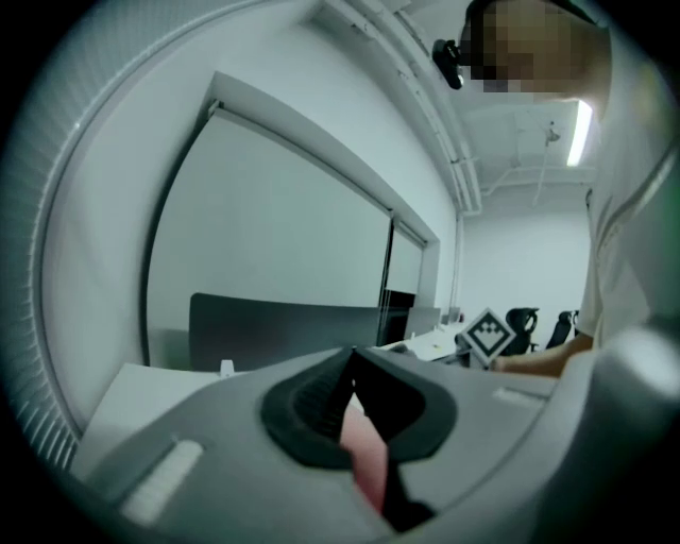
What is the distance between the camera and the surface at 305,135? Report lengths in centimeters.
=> 68.8 cm
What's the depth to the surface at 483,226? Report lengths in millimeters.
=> 2472 mm
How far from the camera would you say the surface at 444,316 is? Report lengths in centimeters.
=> 211.2 cm
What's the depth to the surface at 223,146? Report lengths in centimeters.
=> 48.7 cm
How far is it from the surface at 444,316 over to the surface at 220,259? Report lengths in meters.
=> 2.627 m
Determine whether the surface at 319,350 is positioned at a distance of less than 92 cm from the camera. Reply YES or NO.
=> YES
